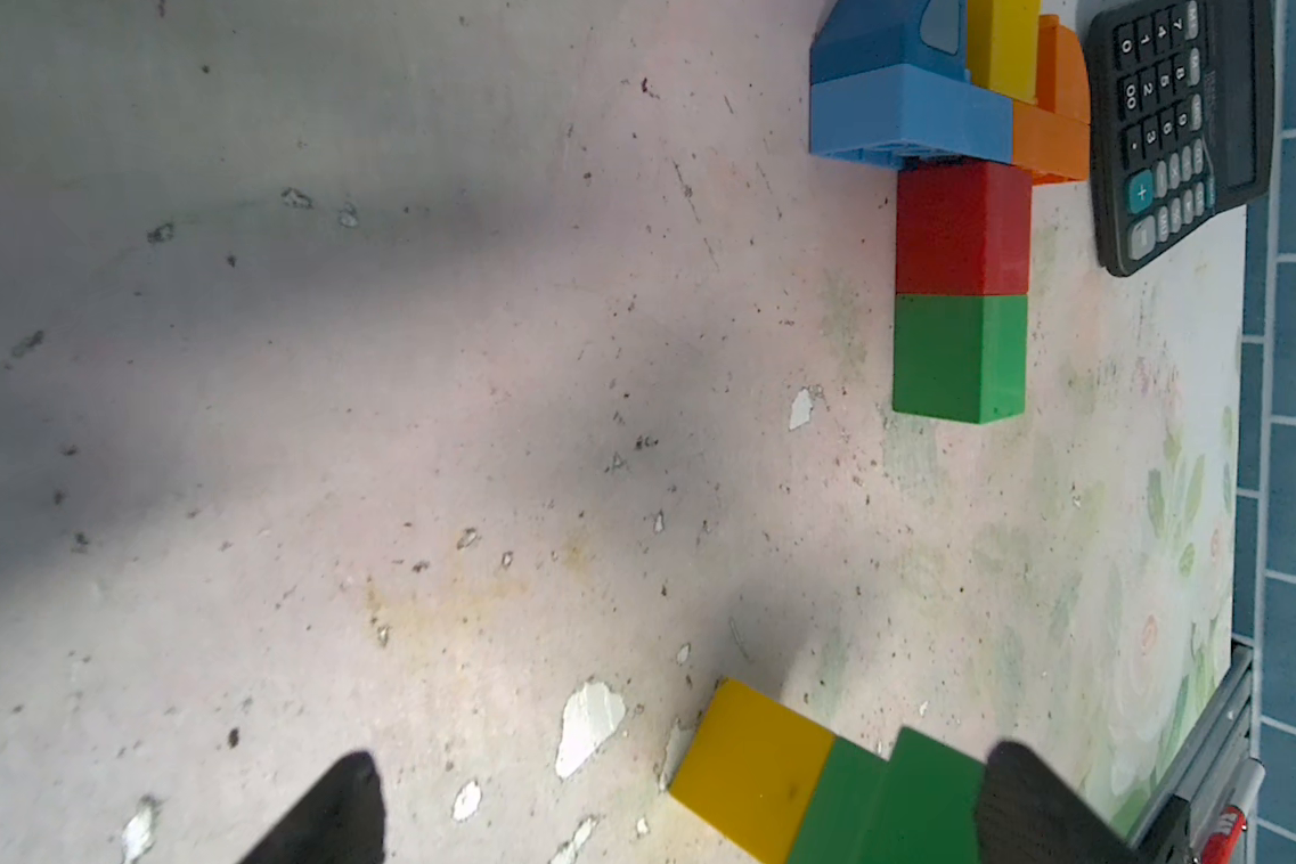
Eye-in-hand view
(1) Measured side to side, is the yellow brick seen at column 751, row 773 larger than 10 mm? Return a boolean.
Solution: True
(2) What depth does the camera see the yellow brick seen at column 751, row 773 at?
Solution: 19.1 cm
